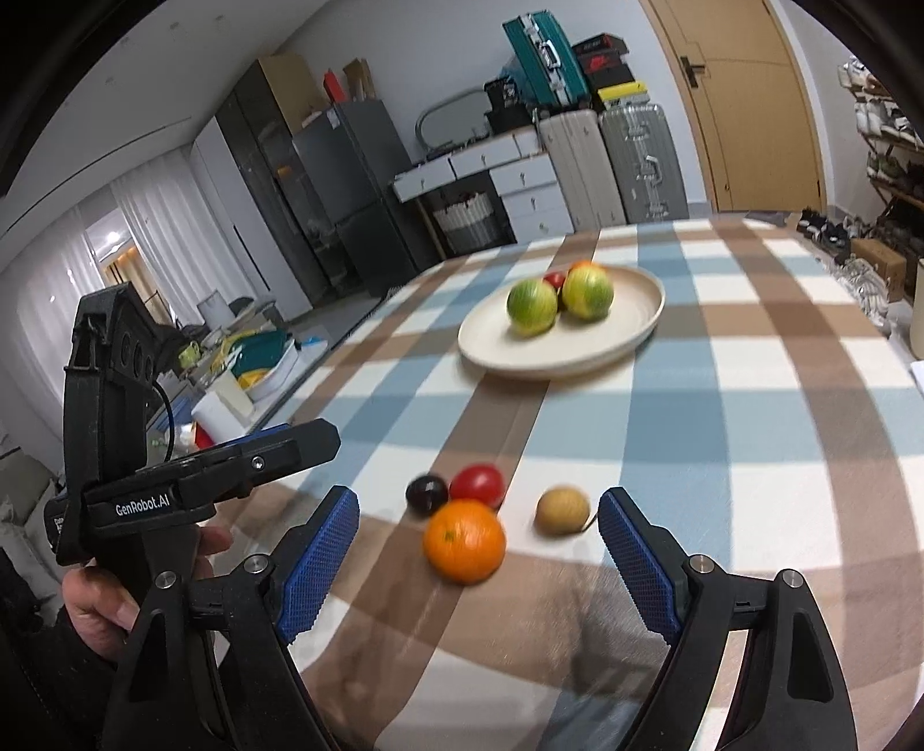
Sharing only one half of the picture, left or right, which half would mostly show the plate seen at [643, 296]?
Right.
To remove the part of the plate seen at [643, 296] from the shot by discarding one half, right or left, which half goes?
Right.
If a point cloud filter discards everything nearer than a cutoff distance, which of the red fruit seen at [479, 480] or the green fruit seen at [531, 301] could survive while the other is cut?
The green fruit.
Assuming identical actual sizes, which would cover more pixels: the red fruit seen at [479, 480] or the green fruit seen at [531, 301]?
The red fruit.
